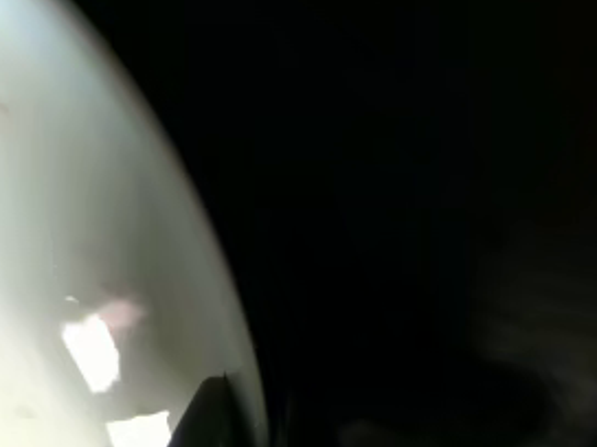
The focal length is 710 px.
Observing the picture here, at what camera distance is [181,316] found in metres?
0.10

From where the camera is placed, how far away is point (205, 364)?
0.347ft

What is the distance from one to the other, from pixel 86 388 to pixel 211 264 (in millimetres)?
29

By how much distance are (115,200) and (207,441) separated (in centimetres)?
4.0

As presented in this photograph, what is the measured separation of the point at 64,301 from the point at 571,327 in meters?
0.07

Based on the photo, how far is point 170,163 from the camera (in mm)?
98

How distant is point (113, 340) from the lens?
10.6cm

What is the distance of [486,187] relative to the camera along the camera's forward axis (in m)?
0.10

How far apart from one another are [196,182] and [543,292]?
4.9cm

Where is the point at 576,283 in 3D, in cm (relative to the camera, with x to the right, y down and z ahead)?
(3.7, 0.8, 9.9)

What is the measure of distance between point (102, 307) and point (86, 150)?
0.078 ft

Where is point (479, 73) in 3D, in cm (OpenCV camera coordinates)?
(2.3, -1.9, 9.2)

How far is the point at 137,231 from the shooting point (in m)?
0.10

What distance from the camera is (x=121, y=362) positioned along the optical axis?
0.351 ft

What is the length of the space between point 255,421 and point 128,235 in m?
0.04

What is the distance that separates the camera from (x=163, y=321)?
105mm

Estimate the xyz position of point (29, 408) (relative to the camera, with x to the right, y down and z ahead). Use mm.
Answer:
(-42, 29, 111)

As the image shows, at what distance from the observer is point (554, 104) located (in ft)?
0.30
